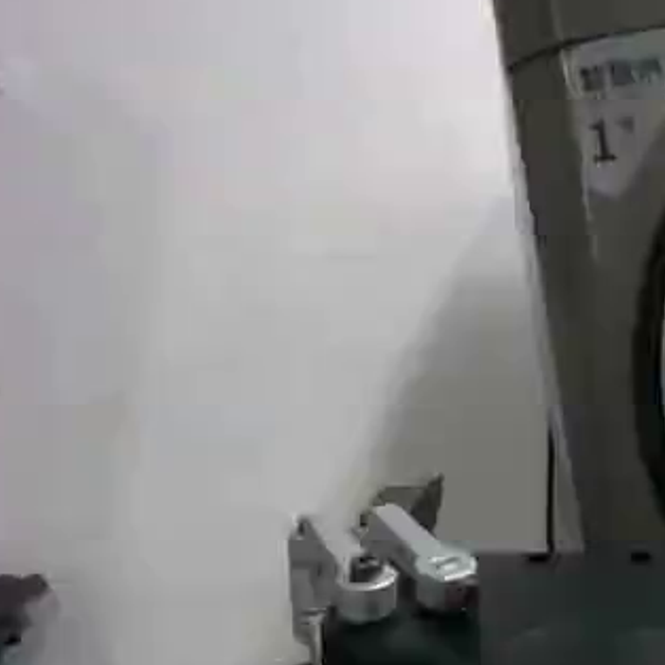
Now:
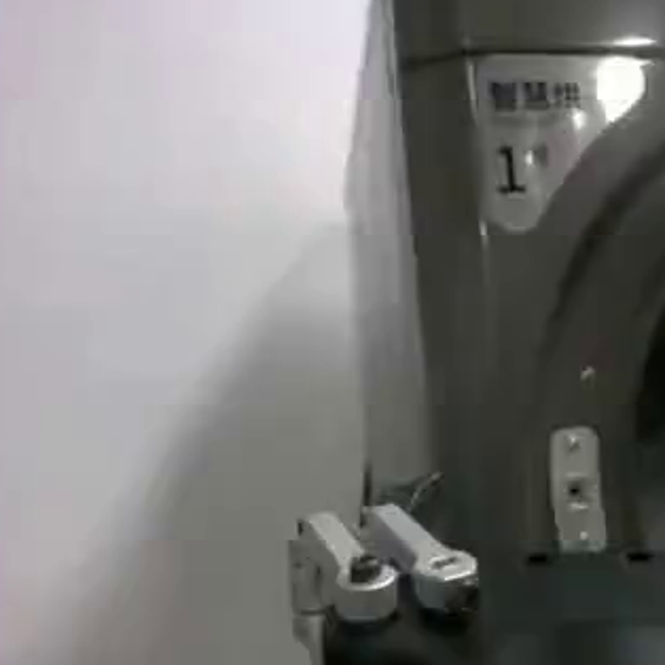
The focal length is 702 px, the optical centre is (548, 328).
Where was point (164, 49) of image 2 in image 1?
[357, 68]
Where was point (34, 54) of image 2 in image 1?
[266, 91]
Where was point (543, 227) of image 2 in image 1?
[635, 186]
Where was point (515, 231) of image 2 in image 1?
[611, 193]
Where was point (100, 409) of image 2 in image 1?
[339, 373]
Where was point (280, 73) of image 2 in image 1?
[451, 70]
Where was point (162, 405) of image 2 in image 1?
[383, 368]
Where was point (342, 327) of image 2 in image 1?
[521, 290]
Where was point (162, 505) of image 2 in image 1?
[391, 449]
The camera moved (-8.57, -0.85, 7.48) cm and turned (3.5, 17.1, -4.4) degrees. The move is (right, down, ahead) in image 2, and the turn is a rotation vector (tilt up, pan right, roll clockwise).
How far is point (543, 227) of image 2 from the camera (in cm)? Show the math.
In image 1: (635, 186)
Lens distortion: small
Corrected for the turn = (635, 186) rotated by (-3.5, -17.1, 4.4) degrees = (433, 229)
Disparity in x = 433 - 543 = -110 px
Pixels from centre = 433 - 548 = -115 px
Depth = (focal length * move right - pixels from centre * move ahead) / disparity = (702 * (-8.57) - (-115) * 7.48) / (-110) = (-6016.14 - (-860.2)) / (-110) = -5155.94 / (-110) = 46.9 cm
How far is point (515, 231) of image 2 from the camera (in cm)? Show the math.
In image 1: (611, 193)
Lens distortion: small
Corrected for the turn = (611, 193) rotated by (-3.5, -17.1, 4.4) degrees = (408, 233)
Disparity in x = 408 - 515 = -107 px
Pixels from centre = 408 - 548 = -140 px
Depth = (focal length * move right - pixels from centre * move ahead) / disparity = (702 * (-8.57) - (-140) * 7.48) / (-107) = (-6016.14 - (-1047.2)) / (-107) = -4968.94 / (-107) = 46.4 cm
